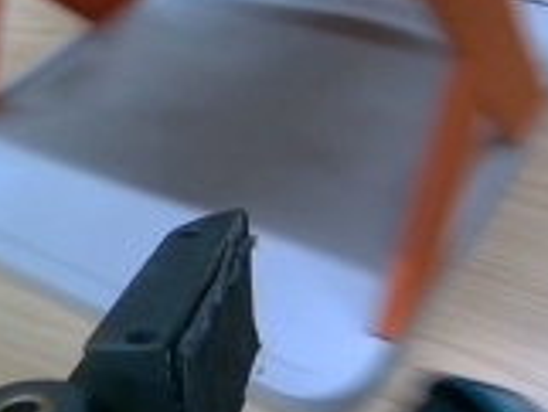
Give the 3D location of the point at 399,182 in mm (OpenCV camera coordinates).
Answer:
(50, -9, 287)

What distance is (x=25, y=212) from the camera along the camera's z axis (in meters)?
0.313

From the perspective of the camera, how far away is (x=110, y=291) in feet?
0.897

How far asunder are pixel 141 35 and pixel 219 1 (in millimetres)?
47

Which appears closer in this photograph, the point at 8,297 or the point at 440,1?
the point at 440,1

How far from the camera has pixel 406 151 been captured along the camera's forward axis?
0.984ft

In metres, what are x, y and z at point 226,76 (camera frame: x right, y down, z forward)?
(-0.021, -0.062, 0.360)

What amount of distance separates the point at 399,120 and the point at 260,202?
0.073 metres

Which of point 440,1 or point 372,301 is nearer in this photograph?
point 440,1

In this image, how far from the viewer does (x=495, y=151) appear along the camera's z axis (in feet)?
0.949

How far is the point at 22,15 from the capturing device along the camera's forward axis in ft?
1.485

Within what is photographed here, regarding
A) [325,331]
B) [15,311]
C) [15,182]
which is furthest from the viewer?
[15,182]

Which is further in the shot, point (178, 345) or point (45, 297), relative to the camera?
point (45, 297)

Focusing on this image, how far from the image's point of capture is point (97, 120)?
0.350 metres

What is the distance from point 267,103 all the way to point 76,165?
8.6 cm

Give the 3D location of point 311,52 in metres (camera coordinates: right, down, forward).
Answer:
(0.019, -0.075, 0.363)

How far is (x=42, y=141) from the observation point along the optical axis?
345mm

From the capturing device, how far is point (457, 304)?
0.833 ft

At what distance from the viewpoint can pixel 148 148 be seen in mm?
329

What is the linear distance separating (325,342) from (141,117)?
156 mm

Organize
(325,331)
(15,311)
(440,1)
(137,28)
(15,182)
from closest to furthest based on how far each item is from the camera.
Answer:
(440,1)
(325,331)
(15,311)
(15,182)
(137,28)

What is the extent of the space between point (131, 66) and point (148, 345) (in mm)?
324

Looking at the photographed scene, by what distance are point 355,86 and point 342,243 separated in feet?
0.321
